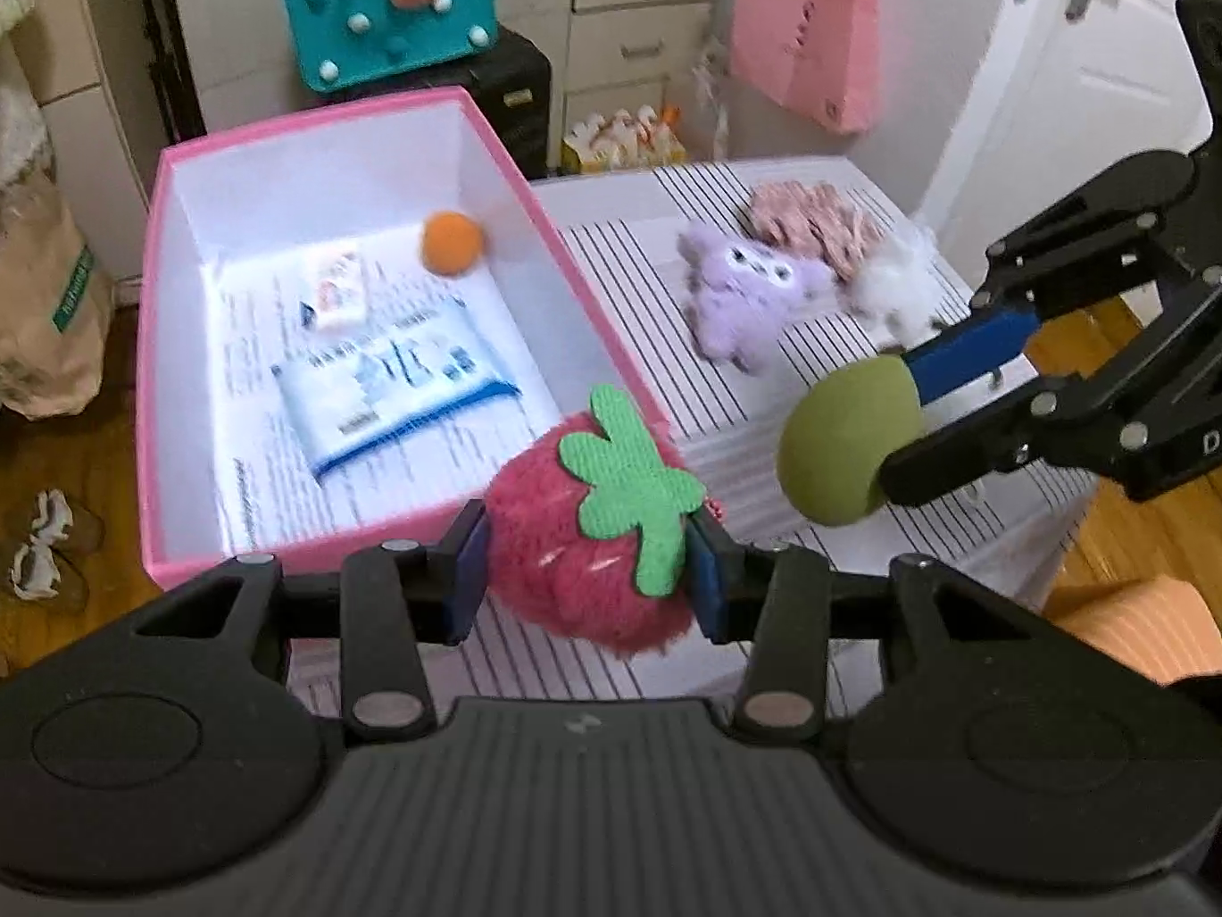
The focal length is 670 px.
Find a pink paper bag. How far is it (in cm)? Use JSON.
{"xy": [806, 4], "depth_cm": 96.0}
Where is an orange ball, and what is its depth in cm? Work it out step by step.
Location: (449, 235)
Edges: (452, 212), (452, 276)
Size in the image = 276 − 212 = 64 px
Real size ≈ 4.3 cm
Distance from the camera = focal length × real size ÷ size in the image = 670 × 4.3 ÷ 64 = 45.0 cm
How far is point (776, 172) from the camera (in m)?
0.576
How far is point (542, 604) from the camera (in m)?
0.141
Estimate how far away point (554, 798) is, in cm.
4.6
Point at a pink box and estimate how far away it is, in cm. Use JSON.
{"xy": [241, 198], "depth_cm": 39.0}
